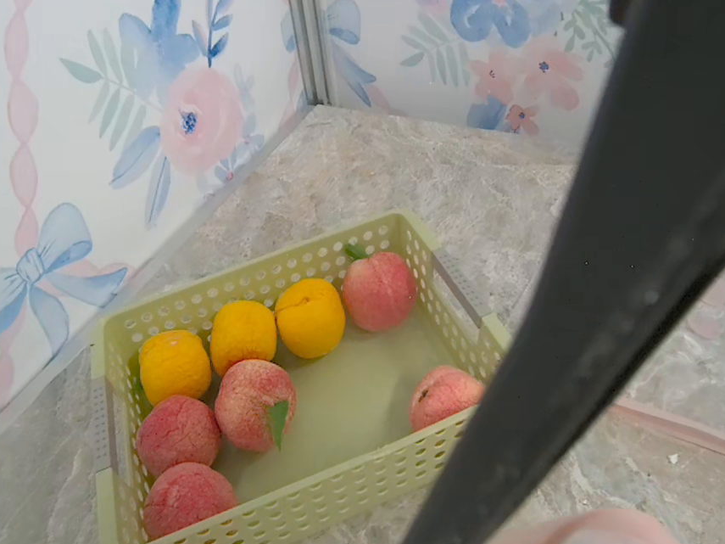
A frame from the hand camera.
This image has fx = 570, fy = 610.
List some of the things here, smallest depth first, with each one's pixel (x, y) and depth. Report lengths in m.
pink peach: [183, 496], 0.382 m
pink peach: [180, 429], 0.423 m
pink peach: [249, 393], 0.430 m
yellow orange fruit: [172, 362], 0.469 m
yellow orange fruit: [242, 330], 0.480 m
yellow orange fruit: [309, 315], 0.490 m
pink peach: [379, 290], 0.494 m

